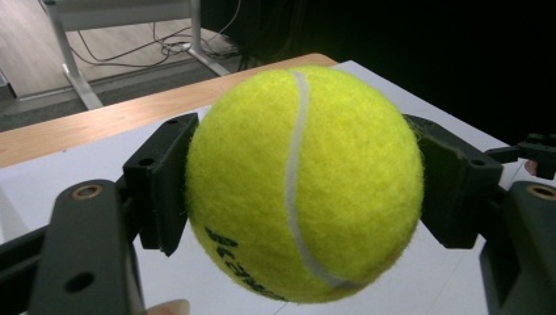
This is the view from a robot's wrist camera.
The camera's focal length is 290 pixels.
Does pixel (235, 143) appear closer to the camera than pixel (300, 53) in this picture? Answer: yes
Farther one, pixel (193, 19) or pixel (519, 187)? Answer: pixel (193, 19)
Estimate how far from the lens the tennis ball at pixel (302, 183) is. Answer: about 6.3 cm
I'd like the distance from the camera to pixel (12, 202). Answer: about 28.2 cm
What's the depth to pixel (312, 160)? Answer: about 6.3 cm
Give the depth of pixel (418, 256) relative to the camera. Answer: about 31.4 cm
